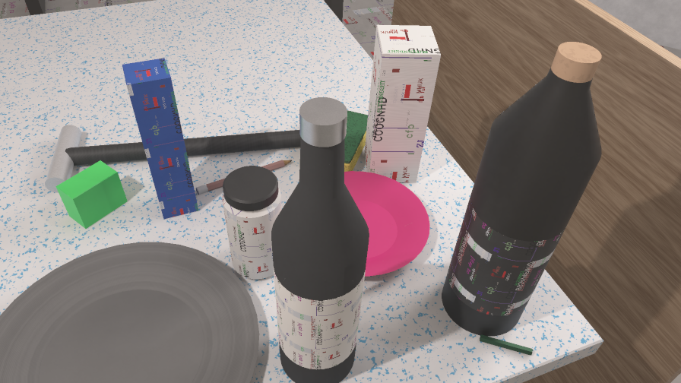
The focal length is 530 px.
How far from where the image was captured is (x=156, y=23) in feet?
3.354

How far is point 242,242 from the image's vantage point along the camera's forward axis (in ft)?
1.824

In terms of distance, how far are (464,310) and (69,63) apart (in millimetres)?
772

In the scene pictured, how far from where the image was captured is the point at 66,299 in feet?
1.849

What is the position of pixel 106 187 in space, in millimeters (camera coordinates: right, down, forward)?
(-283, -5, 643)

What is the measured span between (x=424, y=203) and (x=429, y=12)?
634 mm

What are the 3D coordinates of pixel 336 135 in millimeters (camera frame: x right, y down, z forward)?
(-3, -35, 330)

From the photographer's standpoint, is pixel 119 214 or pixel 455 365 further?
pixel 119 214

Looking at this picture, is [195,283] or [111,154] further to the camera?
[111,154]

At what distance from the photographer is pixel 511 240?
46.0 cm

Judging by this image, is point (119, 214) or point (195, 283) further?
point (119, 214)

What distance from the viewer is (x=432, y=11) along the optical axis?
1165mm

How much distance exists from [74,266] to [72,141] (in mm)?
220

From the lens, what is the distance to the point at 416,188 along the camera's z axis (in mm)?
724

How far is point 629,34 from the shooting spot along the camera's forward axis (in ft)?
2.356

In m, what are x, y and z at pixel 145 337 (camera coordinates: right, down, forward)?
(-0.199, 0.149, 0.542)

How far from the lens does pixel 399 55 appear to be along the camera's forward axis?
591 millimetres

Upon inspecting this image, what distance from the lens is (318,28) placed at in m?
1.037

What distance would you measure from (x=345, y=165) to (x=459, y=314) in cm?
25.4

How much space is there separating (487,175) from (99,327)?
414mm

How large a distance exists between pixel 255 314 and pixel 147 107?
0.797ft

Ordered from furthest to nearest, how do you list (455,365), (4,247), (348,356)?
(4,247) → (455,365) → (348,356)

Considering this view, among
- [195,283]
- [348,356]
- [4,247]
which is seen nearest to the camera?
[348,356]
